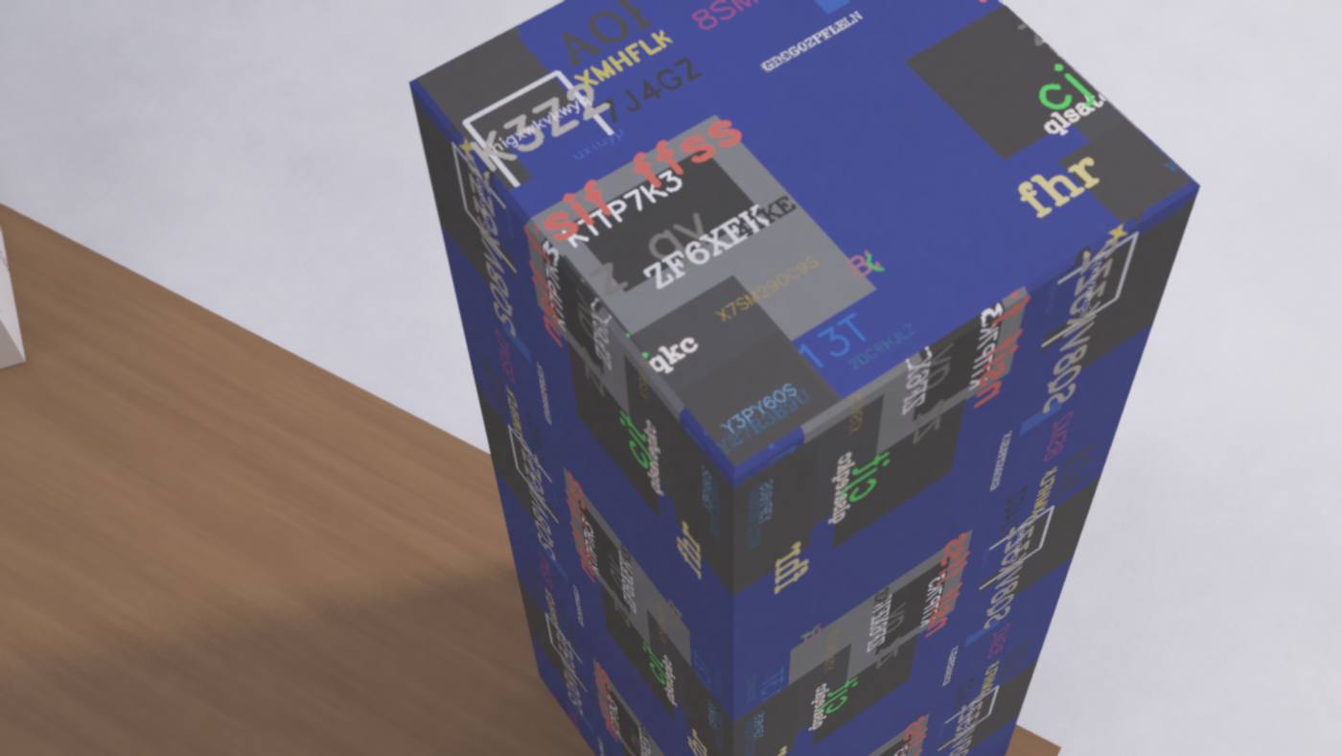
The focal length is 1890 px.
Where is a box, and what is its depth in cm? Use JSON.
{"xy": [795, 355], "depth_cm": 21.9}
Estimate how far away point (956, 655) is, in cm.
31.8
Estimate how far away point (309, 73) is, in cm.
50.3
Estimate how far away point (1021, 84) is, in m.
0.239
